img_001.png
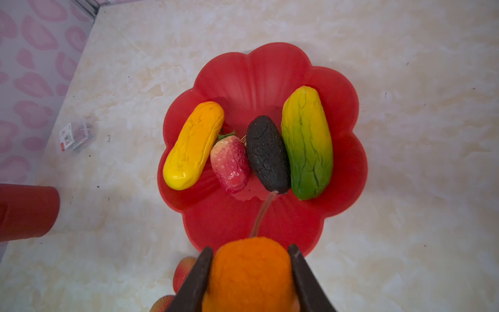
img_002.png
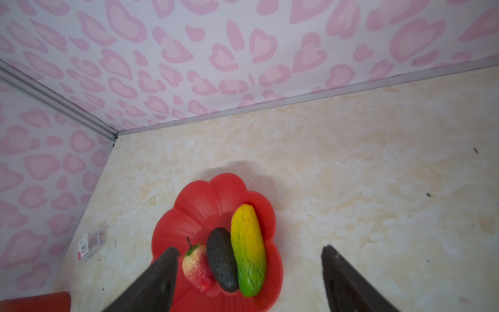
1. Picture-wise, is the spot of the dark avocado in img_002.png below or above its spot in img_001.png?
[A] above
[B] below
B
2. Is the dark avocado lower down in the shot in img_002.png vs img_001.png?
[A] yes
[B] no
A
